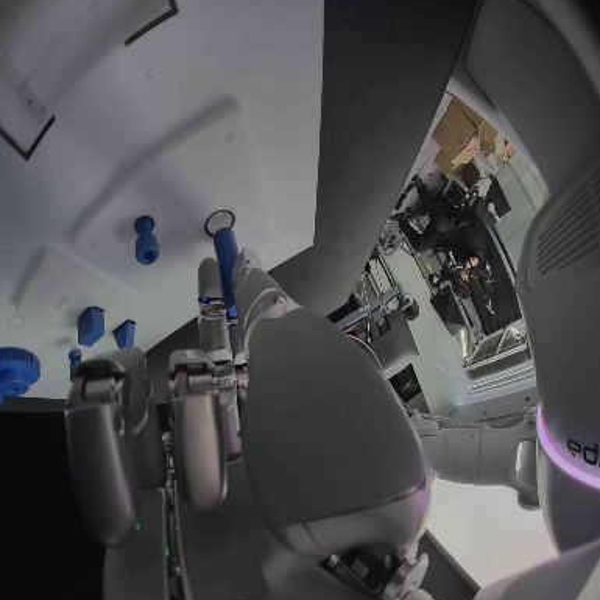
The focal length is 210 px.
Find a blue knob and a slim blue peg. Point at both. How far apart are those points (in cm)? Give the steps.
Blue knob: at (145, 236), depth ≈ 9.6 cm
Slim blue peg: at (225, 254), depth ≈ 13.2 cm
Difference in the image plane ≈ 3.7 cm
Depth difference = 13.2 − 9.6 = 3.6 cm
Total distance = √(difference in the image plane² + depth difference²) = √(3.7² + 3.6²) = 5.2 cm
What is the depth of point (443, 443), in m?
0.304
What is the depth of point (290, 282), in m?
0.307
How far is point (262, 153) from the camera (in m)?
0.112
